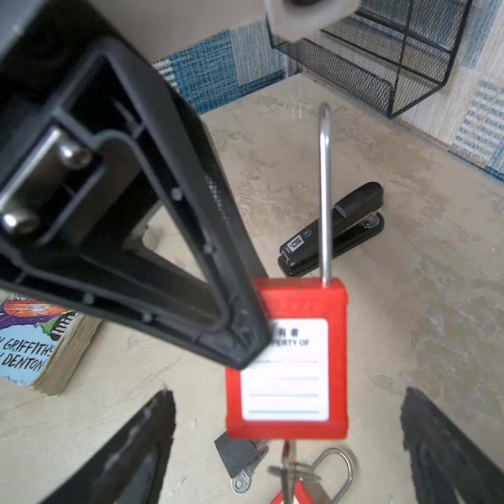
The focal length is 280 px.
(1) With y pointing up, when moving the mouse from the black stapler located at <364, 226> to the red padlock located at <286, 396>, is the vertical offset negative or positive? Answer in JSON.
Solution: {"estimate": "negative"}
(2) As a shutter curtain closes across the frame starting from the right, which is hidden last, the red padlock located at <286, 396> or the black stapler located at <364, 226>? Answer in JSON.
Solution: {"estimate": "the red padlock"}
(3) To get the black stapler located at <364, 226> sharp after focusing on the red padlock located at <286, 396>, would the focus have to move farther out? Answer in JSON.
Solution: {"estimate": "yes"}
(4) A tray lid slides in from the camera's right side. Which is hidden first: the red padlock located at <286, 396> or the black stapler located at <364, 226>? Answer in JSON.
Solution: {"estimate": "the black stapler"}
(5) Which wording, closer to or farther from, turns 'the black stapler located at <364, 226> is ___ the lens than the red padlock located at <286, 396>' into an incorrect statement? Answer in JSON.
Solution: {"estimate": "closer to"}
